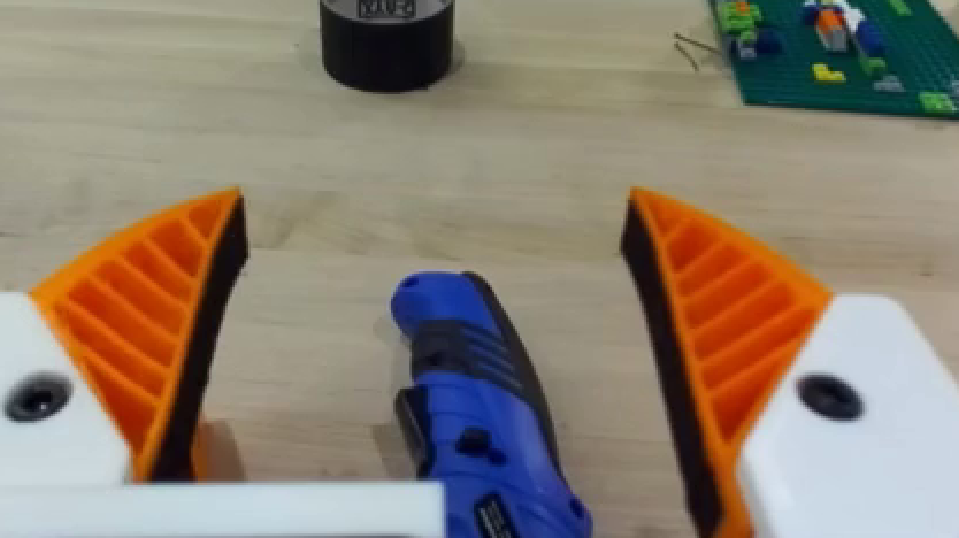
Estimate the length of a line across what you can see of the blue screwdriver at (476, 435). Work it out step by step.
Real size ≈ 5.2 cm
Edges: (409, 456), (548, 415)
Size in pixels = √((548 − 409)² + (456 − 415)²) = 145 px
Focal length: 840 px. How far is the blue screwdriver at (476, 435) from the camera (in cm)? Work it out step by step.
Distance from the camera = focal length × real size / size in pixels = 840 × 5.2 / 145 = 30.1 cm
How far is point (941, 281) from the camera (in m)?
0.404
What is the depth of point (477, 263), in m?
0.408
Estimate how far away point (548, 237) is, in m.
0.422
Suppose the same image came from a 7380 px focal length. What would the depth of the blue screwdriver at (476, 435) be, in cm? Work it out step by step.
Distance from the camera = focal length × real size / size in pixels = 7380 × 5.2 / 145 = 264.7 cm
